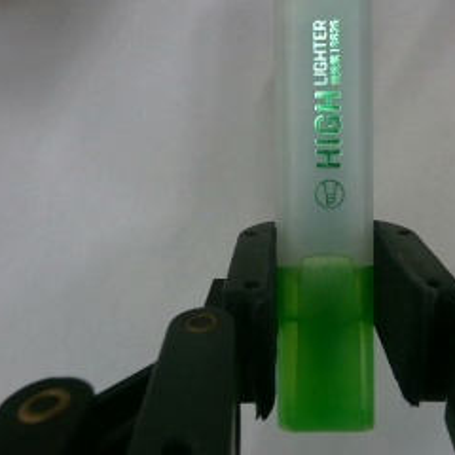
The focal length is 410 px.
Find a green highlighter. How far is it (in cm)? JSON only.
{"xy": [328, 218], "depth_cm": 8.5}
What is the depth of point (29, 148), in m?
0.13
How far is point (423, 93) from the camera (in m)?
0.15
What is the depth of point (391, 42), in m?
0.15
